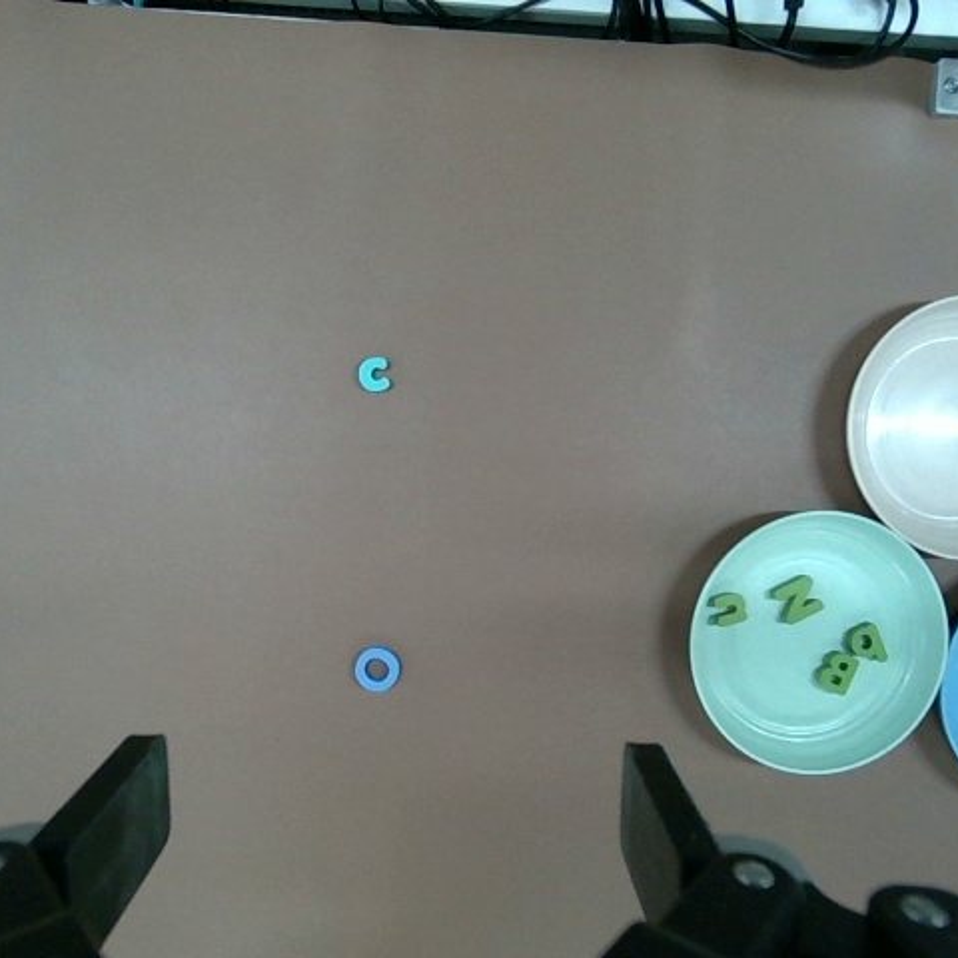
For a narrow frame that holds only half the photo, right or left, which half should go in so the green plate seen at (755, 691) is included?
right

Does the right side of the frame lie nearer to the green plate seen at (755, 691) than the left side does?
yes

